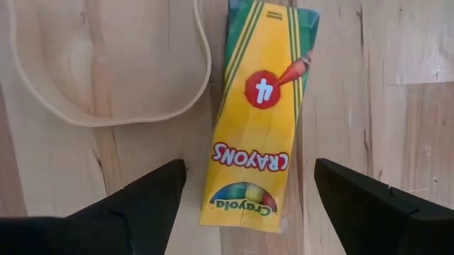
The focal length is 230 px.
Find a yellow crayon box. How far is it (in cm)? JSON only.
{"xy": [257, 114], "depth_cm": 8.7}
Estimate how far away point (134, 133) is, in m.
0.10
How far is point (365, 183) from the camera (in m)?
0.08
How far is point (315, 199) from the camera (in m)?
0.12
